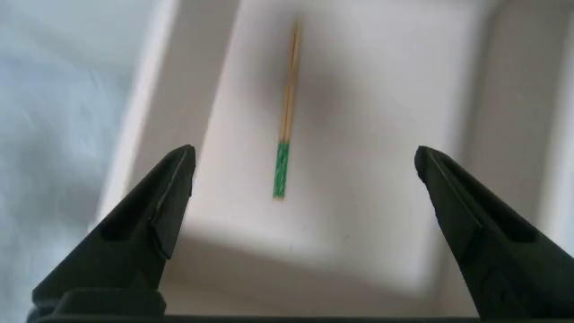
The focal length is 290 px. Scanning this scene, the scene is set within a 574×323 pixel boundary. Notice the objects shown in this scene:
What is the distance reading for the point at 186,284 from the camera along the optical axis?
392mm

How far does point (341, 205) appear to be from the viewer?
378 mm

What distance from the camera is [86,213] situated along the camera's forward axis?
0.794 meters

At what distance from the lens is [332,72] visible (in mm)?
382

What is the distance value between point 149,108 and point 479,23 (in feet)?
1.242

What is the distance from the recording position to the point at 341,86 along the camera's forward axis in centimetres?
38.1

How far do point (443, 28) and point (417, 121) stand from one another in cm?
12.0

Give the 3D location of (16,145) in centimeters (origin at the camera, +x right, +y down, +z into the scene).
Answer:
(-77.5, -4.1, 83.9)

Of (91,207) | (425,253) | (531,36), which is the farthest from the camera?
(91,207)

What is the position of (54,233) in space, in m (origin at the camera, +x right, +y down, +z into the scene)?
(-0.640, 0.204, 0.804)

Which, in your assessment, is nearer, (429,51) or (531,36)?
(531,36)

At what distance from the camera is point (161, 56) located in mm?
255

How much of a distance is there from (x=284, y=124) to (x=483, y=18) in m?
0.264

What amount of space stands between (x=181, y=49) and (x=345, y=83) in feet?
0.665

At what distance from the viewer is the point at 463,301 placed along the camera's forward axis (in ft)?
0.968

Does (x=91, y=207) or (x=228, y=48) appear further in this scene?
(x=91, y=207)

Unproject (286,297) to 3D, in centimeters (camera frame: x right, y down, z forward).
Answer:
(0.1, 17.9, 38.2)

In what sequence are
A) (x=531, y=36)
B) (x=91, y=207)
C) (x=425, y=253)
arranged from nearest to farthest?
(x=531, y=36)
(x=425, y=253)
(x=91, y=207)

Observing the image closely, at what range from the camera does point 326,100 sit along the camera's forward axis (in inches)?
15.09

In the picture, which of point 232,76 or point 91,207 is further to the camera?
point 91,207

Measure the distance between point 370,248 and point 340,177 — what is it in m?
0.097

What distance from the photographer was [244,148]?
1.287 feet

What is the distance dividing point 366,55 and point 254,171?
209 mm
